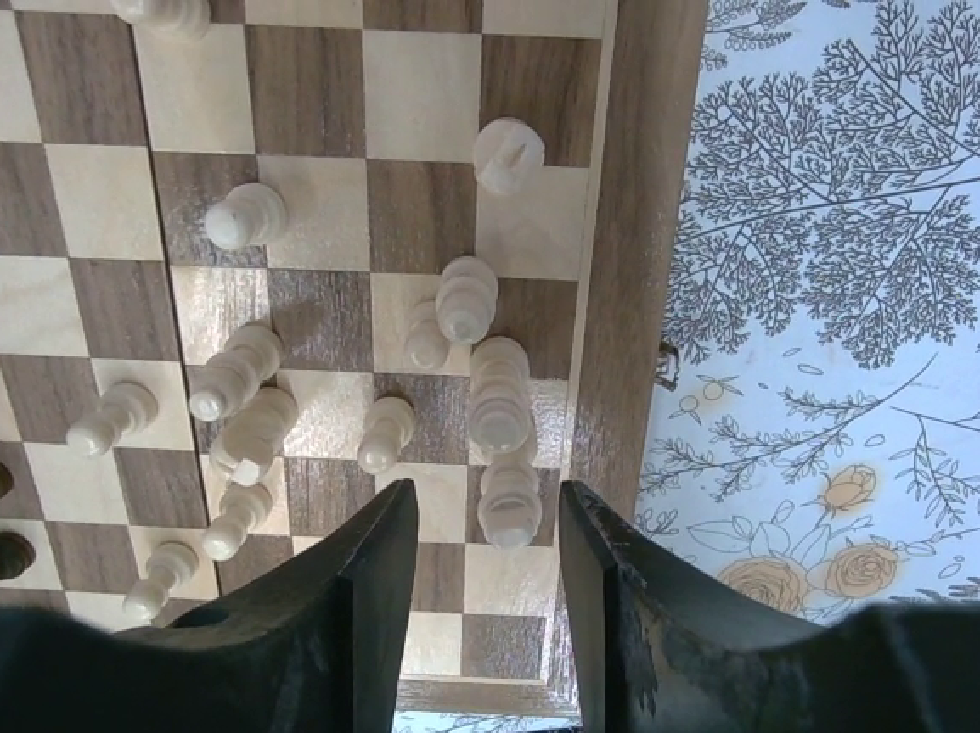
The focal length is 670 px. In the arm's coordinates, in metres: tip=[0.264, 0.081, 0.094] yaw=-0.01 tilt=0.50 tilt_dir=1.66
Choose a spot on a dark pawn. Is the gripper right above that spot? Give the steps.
Dark pawn: at (5, 555)
Spot straight below the gripper: (495, 404)
Gap right in the image: about -0.168 m
Gap up in the image: about -0.054 m
Image right, in the arm's axes = (cos(yaw), sin(yaw)) = (cos(-0.01), sin(-0.01)) = (1.000, -0.010)
Image up, in the arm's axes = (-sin(yaw), cos(yaw)) = (0.010, 1.000)
Move = gap right * image right + gap up * image up = -0.168 * (1.000, -0.010) + (-0.054) * (0.010, 1.000) = (-0.169, -0.052) m
New position = tip + move = (0.264, 0.081) + (-0.169, -0.052) = (0.095, 0.029) m
Distance to move = sqrt((-0.169)^2 + (-0.052)^2) = 0.177 m
Lined up (within 0.02 m)? 0.177 >= 0.02, so no
